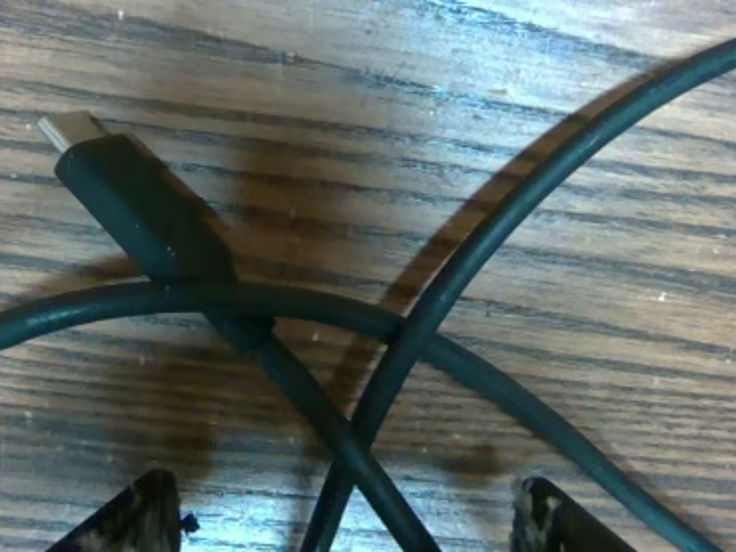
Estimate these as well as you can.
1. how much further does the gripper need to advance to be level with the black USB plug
0.6 inches.
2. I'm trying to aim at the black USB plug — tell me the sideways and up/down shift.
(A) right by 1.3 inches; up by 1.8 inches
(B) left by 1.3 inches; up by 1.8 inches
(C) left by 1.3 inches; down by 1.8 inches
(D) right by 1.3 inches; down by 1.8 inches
B
